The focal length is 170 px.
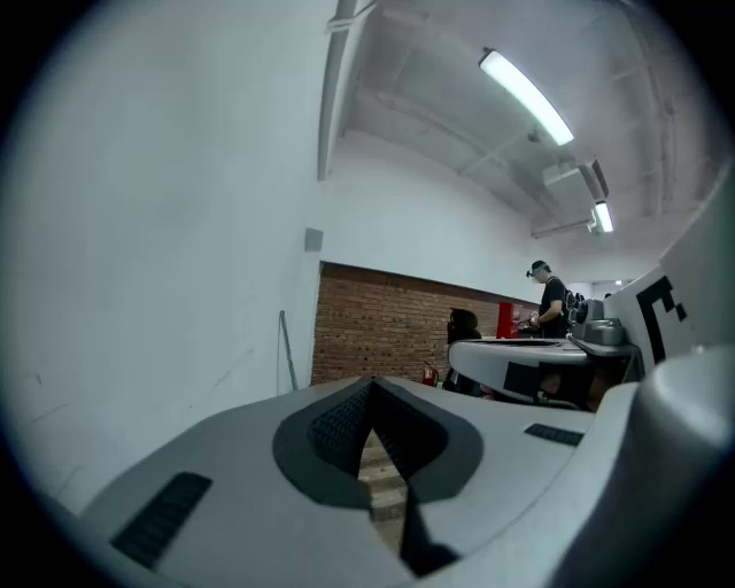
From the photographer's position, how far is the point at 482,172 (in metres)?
1.867

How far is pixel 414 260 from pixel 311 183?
3.987ft

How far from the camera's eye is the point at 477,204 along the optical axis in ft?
6.669

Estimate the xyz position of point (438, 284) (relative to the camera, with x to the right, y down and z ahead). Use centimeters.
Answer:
(84.9, -9.0, 199.7)

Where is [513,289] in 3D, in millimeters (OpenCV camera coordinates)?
(2305, -27, 2257)

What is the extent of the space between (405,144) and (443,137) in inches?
17.99

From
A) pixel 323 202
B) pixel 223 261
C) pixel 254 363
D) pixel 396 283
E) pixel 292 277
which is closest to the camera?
pixel 223 261

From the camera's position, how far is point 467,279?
198.7cm

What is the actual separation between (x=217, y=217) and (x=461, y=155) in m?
2.589

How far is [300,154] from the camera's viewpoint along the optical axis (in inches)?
25.54

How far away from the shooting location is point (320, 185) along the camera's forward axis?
1.471m

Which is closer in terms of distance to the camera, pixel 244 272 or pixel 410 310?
pixel 244 272

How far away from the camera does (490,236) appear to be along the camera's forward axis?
2101 millimetres

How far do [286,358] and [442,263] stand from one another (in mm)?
1831

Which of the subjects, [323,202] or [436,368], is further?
[436,368]

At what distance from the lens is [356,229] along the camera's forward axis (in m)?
1.623

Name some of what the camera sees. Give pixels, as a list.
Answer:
- person (550, 304)

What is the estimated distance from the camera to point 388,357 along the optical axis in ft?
6.174
